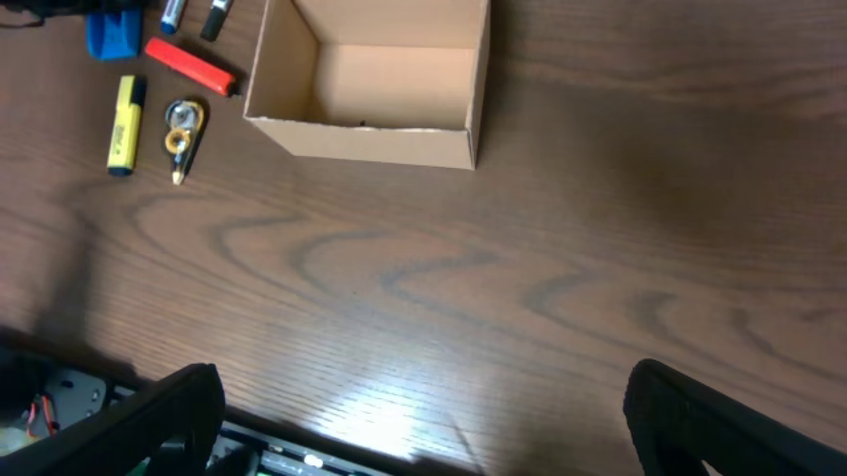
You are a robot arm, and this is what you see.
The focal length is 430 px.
Input: whats the distance to the box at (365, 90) from the gripper fingers
I need it in centimeters.
Output: 40.7 cm
